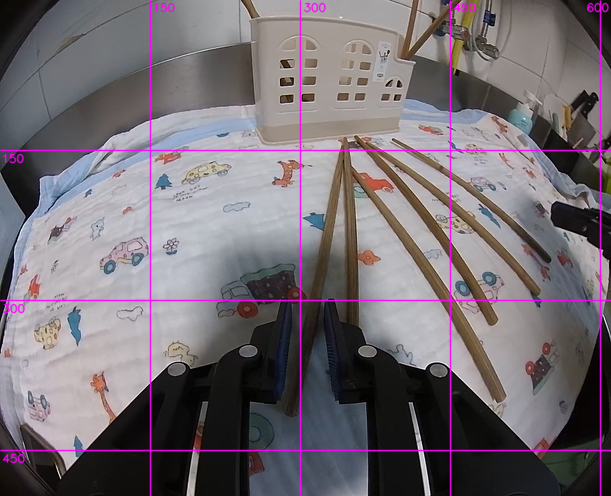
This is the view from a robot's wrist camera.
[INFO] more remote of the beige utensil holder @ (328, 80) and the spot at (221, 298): the beige utensil holder @ (328, 80)
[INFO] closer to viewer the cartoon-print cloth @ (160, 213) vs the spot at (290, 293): the spot at (290, 293)
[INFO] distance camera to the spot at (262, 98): 7.9 inches
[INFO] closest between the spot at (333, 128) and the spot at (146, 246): the spot at (146, 246)
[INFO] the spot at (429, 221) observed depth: 6.8 inches
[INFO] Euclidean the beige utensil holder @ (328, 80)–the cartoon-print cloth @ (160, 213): 8.0 inches
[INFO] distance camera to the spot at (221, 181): 7.7 inches
